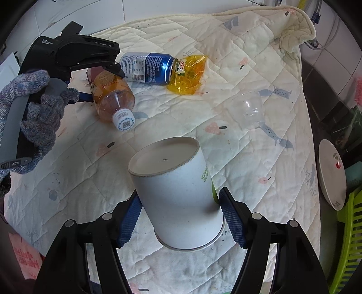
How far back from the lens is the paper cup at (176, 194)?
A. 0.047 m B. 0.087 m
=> B
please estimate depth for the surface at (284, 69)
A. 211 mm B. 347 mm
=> A
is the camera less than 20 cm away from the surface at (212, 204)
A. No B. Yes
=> B
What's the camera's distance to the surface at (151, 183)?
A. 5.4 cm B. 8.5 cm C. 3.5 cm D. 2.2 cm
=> B
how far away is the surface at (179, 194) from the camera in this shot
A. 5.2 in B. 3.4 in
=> B
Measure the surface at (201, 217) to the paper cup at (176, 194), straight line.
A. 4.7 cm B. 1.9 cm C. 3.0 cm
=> C
